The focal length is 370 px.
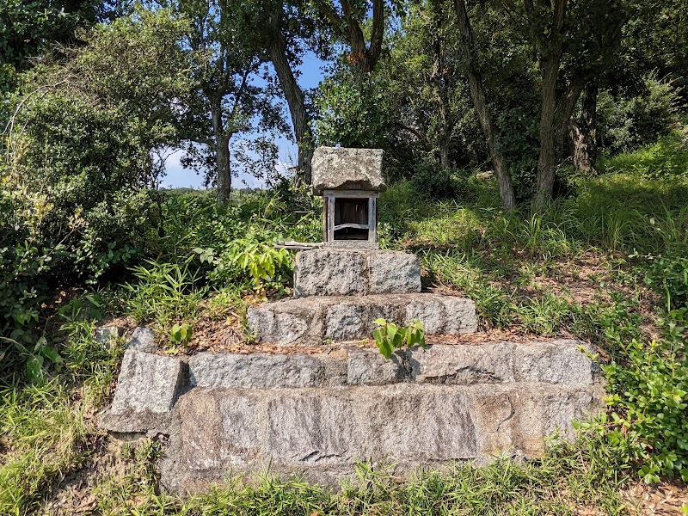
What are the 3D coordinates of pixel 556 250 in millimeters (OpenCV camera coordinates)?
(2479, -85, 4297)

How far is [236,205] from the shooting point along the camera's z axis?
587 centimetres

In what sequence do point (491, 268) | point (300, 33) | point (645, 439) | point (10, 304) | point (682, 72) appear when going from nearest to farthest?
point (645, 439)
point (10, 304)
point (491, 268)
point (300, 33)
point (682, 72)

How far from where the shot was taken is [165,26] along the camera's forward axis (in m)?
5.05

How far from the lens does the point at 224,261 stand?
150 inches

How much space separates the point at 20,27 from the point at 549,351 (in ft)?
27.6

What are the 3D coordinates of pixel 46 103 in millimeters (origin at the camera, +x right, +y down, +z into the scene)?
(-2751, -1425, 3406)

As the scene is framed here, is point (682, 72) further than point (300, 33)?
Yes

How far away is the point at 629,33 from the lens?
6613 millimetres

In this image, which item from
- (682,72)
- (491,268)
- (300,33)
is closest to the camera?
(491,268)

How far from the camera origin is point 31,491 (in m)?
2.44

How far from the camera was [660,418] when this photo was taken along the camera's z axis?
242cm

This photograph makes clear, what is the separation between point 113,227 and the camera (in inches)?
137

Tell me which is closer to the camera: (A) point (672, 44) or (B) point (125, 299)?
(B) point (125, 299)

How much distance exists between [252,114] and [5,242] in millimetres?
5225

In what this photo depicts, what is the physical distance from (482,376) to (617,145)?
12.4 m

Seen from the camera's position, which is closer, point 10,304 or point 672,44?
point 10,304

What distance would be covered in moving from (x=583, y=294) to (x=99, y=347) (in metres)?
4.46

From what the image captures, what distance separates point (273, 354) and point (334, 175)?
1.84 meters

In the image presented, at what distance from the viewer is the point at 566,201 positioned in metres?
5.46

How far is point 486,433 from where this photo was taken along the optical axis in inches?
110

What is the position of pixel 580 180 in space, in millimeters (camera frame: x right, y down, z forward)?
(5034, -1654, 7840)

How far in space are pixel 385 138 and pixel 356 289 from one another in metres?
3.57
